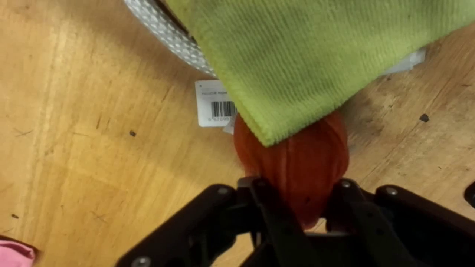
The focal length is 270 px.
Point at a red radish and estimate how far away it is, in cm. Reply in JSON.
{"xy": [308, 152], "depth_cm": 13.1}
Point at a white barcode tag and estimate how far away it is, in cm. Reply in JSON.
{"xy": [215, 106], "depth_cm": 18.1}
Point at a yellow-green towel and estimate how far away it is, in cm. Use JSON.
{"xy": [315, 56], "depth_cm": 12.2}
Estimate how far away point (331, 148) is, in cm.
13.3
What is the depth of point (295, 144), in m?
0.132
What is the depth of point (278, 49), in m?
0.121
